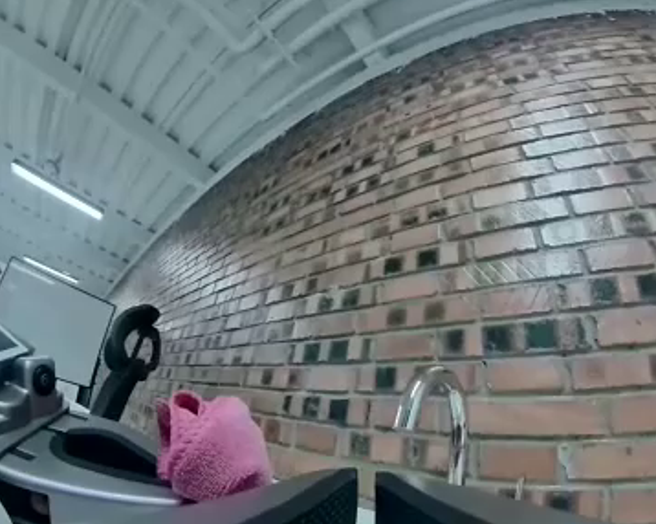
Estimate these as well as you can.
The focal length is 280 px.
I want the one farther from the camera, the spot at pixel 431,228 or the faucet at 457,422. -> spot at pixel 431,228
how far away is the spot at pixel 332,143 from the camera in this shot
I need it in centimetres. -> 110
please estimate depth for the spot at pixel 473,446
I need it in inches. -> 12
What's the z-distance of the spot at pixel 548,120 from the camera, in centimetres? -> 53
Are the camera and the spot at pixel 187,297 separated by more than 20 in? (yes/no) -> Yes
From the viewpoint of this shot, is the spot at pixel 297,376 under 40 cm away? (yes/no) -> No
